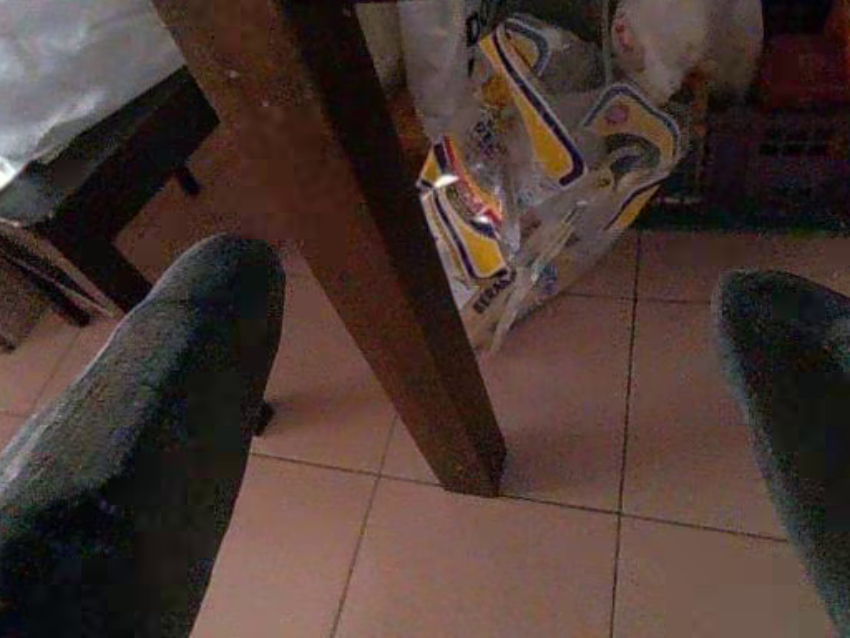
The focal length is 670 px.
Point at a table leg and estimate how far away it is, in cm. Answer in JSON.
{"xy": [289, 82], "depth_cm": 29.9}
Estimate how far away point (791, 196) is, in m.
0.888
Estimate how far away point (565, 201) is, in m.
0.749
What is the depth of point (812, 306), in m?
0.082
